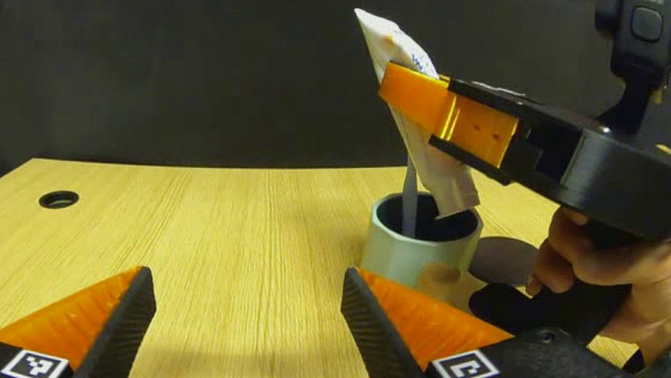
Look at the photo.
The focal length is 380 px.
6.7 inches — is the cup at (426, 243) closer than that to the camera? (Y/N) N
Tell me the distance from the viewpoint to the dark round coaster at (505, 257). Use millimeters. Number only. 387
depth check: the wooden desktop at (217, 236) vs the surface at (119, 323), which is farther wooden desktop at (217, 236)
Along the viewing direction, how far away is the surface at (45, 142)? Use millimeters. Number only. 482
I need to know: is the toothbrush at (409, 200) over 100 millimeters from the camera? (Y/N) Y
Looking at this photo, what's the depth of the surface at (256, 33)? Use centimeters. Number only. 44.9
